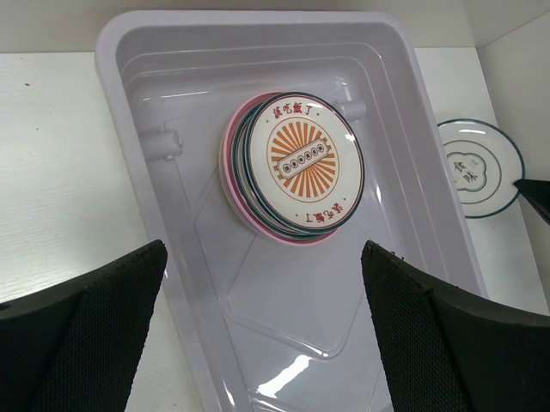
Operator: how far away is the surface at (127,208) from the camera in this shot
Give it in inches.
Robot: It's 14.6 in away.
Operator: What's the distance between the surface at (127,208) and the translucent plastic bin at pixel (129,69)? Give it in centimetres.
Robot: Roughly 14.4 cm.
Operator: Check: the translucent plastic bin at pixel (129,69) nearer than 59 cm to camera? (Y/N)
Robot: Y.
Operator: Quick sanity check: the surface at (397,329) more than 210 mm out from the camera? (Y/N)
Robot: N.
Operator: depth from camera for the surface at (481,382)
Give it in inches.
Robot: Close to 2.6 in.
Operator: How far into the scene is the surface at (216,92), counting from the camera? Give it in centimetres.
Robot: It's about 42.7 cm away.
